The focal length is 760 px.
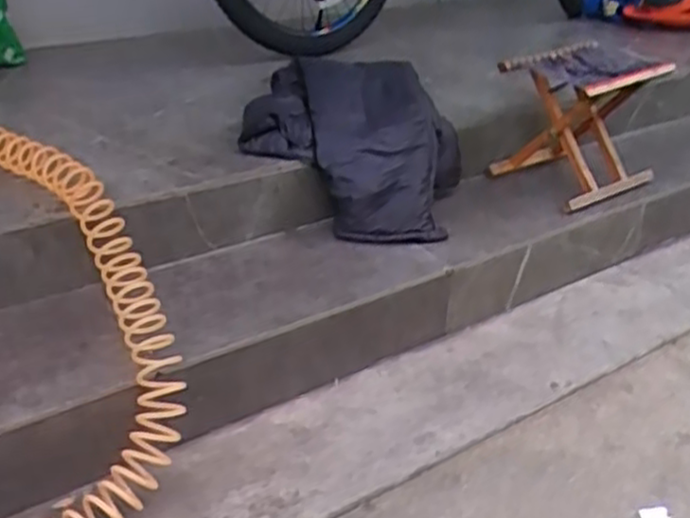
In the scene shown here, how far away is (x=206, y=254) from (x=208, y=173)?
17.1cm

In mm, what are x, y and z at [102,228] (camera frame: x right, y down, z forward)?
(-431, -54, 1350)

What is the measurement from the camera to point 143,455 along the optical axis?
113.5 cm

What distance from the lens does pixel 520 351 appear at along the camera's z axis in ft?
4.76

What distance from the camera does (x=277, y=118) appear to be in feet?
4.99

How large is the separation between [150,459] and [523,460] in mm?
587

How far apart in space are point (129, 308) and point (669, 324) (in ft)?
3.44

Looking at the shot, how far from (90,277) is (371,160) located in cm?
58.1

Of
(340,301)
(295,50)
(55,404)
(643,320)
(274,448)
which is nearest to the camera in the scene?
(55,404)

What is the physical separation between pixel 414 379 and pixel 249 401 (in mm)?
307

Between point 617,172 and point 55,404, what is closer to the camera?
point 55,404

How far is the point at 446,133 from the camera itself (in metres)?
1.60

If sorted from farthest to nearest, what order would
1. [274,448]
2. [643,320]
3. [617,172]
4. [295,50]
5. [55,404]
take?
[295,50] > [617,172] > [643,320] > [274,448] > [55,404]

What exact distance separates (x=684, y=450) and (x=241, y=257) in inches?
33.97

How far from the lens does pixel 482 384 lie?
137.6 centimetres

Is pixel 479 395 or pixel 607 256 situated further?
pixel 607 256

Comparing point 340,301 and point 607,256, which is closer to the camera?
point 340,301

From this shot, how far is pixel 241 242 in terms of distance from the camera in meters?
1.51

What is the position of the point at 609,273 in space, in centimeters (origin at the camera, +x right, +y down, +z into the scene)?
(58.5, 3.1, 167.3)

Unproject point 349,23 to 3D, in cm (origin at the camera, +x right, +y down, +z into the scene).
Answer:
(1.3, -63.8, 205.6)

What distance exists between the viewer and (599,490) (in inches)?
45.98

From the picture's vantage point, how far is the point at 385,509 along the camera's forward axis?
3.690 ft

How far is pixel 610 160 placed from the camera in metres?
1.74
